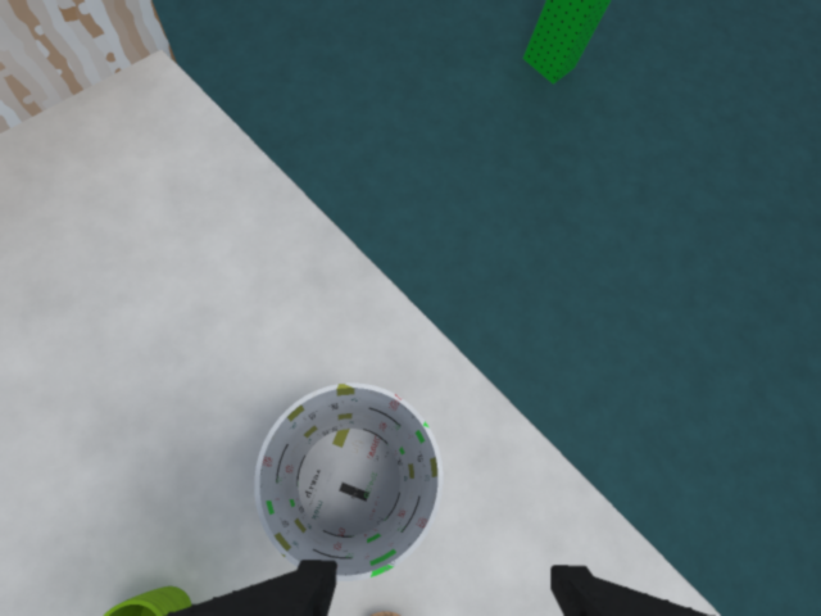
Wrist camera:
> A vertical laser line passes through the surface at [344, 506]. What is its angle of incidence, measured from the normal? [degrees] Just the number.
0
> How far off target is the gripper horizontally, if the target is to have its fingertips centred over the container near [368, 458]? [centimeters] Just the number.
3.9
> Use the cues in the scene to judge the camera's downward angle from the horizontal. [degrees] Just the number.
69
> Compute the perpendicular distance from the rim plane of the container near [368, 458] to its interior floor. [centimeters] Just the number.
17.4
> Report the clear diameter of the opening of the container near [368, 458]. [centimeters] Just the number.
10.5
